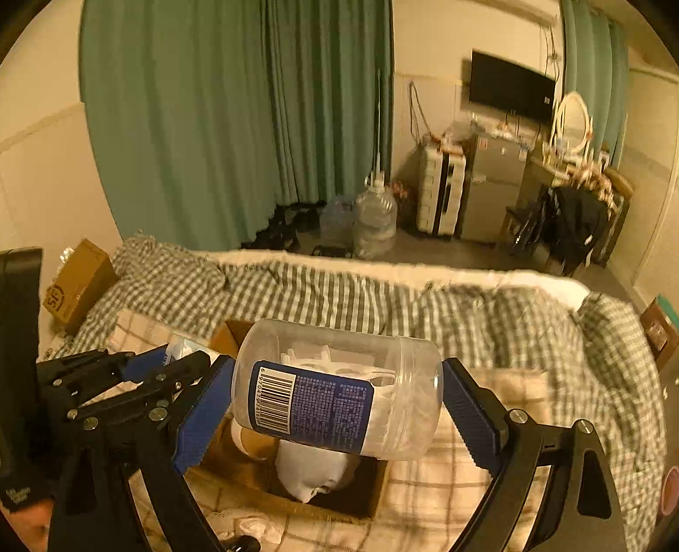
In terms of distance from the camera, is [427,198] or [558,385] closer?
[558,385]

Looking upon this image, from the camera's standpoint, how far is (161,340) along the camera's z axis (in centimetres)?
37.8

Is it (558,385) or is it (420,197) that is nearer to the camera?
(558,385)

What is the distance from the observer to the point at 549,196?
91.5 centimetres

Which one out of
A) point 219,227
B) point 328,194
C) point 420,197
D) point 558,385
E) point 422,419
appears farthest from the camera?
point 328,194

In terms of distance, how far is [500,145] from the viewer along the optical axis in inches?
53.63

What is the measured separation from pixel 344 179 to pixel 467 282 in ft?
5.663

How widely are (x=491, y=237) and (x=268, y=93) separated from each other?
1952mm

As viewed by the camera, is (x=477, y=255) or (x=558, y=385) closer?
(x=558, y=385)

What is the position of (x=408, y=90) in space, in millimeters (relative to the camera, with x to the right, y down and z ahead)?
(502, -1353, 1588)

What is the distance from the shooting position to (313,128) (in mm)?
1843

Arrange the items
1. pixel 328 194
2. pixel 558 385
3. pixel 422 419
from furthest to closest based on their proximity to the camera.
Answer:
pixel 328 194 → pixel 558 385 → pixel 422 419

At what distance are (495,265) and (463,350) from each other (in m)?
1.540

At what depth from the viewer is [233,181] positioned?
144.0 cm

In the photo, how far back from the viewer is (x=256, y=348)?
10.4cm

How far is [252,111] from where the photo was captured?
4.791 ft

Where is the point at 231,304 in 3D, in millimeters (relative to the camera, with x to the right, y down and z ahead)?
(-189, 49, 446)

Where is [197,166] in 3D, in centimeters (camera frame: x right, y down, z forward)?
(-68.1, -53.2, 109.1)

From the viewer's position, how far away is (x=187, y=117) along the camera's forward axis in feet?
3.059

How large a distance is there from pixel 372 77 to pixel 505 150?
3.435ft

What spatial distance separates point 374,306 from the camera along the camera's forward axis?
0.443 meters

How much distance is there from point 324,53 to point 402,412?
6.967ft

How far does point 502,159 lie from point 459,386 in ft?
6.076
